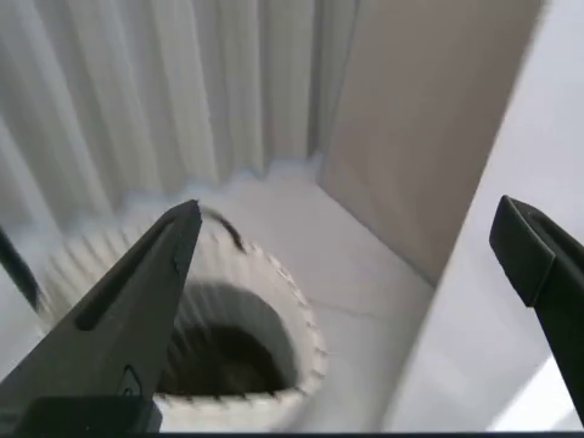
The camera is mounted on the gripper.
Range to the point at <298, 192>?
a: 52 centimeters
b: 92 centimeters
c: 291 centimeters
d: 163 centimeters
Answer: d: 163 centimeters
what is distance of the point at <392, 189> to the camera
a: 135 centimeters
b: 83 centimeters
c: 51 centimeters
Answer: a: 135 centimeters
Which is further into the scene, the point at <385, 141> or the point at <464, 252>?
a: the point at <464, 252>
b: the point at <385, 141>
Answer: b: the point at <385, 141>
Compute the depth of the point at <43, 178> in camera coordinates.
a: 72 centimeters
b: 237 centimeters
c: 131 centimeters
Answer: c: 131 centimeters
